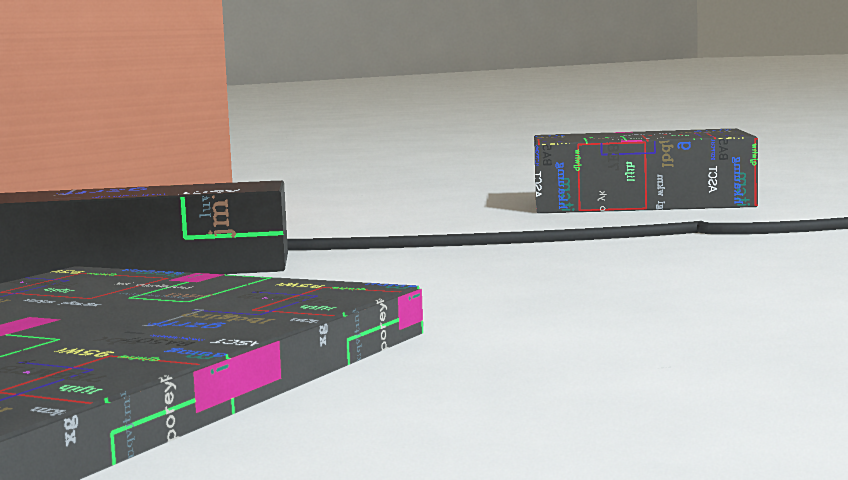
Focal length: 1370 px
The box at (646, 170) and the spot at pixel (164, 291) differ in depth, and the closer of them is the spot at pixel (164, 291).
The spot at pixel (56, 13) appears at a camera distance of 0.765 m.
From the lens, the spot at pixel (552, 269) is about 0.569 m away.
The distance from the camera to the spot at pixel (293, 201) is 0.864 m.
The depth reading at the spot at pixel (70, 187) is 0.779 m.
